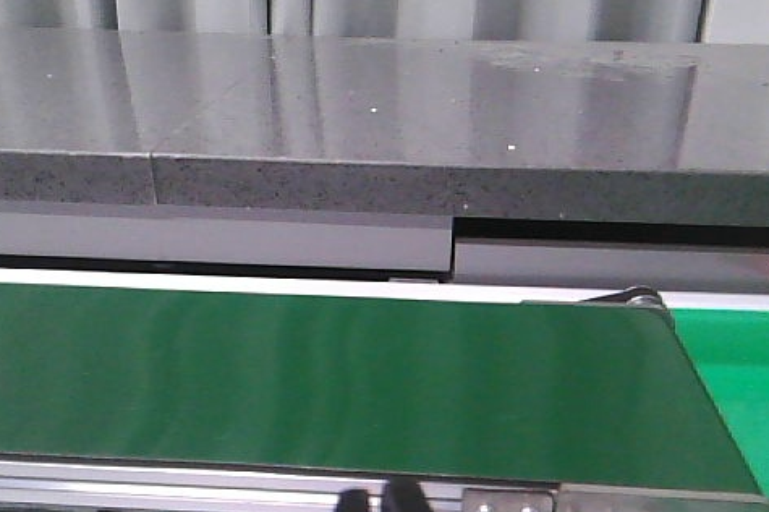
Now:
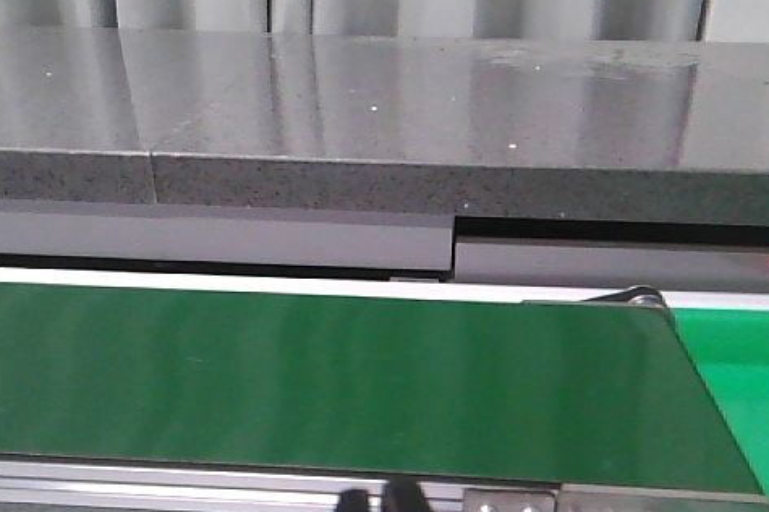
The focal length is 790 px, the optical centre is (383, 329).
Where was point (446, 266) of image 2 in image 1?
[444, 267]
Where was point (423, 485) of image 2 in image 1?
[422, 485]
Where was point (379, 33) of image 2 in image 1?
[379, 34]
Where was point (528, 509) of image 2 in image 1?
[527, 509]
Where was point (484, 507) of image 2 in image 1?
[483, 507]
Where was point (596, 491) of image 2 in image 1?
[595, 491]
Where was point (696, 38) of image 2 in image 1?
[696, 39]
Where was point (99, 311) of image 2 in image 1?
[99, 312]
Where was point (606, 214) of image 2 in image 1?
[605, 215]
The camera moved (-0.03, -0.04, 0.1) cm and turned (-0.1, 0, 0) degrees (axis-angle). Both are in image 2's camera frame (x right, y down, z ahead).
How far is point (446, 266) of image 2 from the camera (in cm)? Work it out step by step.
In image 1: (444, 267)
Lens distortion: small
Without the rotation = (444, 267) rotated by (0.1, 0, 0) degrees = (444, 266)
Disparity in x = 444 − 446 = -2 px, too small to triangulate
Depth ≈ 60.0 cm
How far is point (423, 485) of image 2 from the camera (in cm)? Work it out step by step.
In image 1: (422, 485)
Lens distortion: small
Without the rotation = (422, 485) rotated by (0.1, 0, 0) degrees = (422, 484)
Disparity in x = 422 − 423 = -1 px, too small to triangulate
Depth ≈ 29.2 cm
